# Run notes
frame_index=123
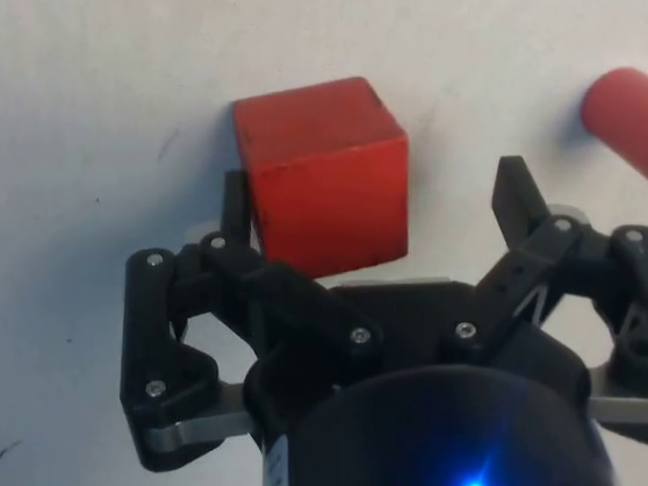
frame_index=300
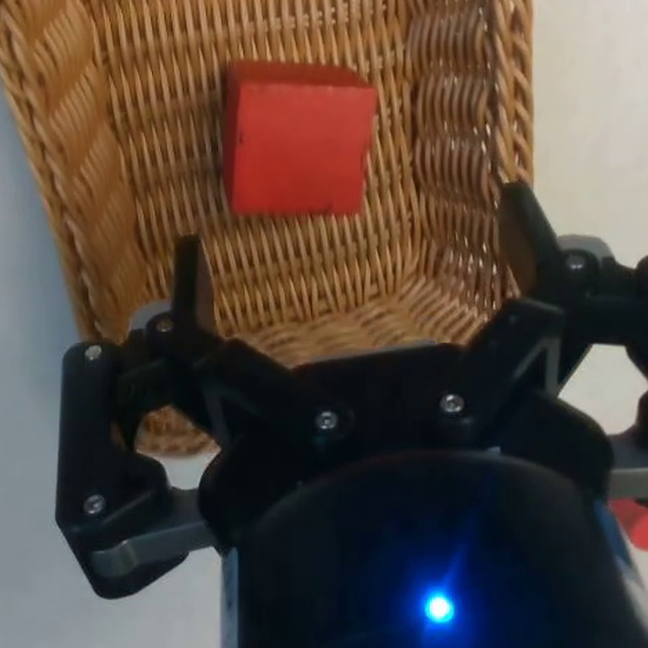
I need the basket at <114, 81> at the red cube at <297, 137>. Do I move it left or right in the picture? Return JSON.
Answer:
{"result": "right"}
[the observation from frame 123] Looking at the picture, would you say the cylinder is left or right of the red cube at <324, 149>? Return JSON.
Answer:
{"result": "right"}
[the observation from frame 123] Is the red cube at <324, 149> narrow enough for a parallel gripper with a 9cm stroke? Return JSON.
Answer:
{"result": true}
